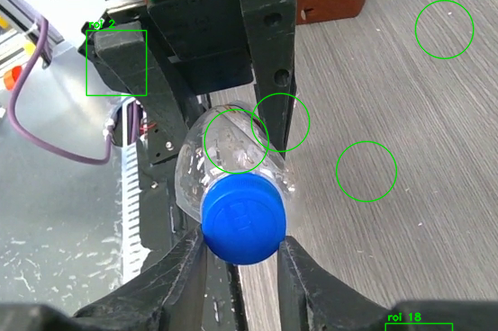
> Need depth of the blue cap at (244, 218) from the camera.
5.3 inches
